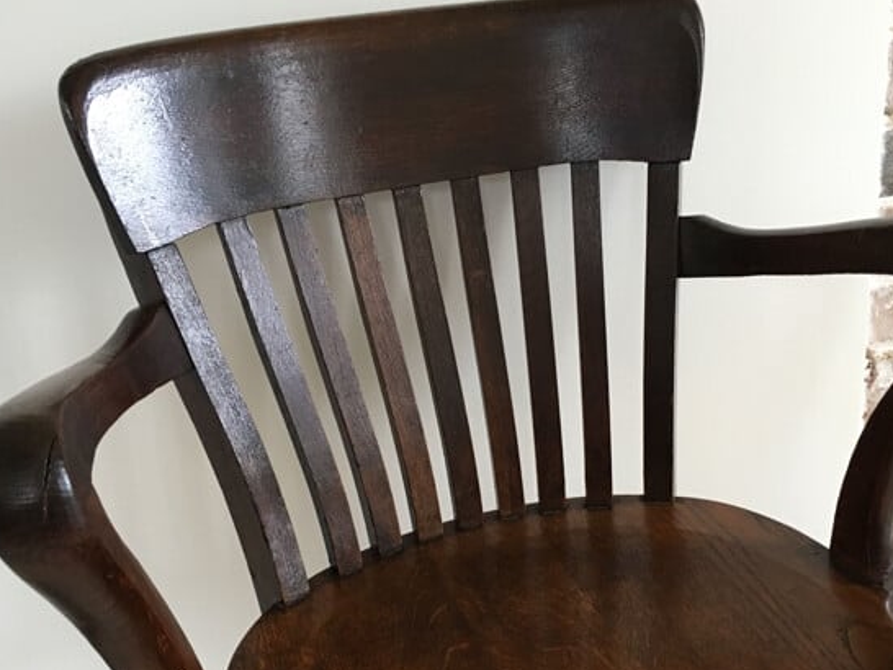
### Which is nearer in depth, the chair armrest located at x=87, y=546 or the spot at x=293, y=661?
The chair armrest located at x=87, y=546.

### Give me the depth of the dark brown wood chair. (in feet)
4ft.

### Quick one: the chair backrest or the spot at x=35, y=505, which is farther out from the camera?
The chair backrest.

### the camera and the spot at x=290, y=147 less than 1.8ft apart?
No.

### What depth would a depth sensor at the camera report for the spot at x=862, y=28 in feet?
5ft.

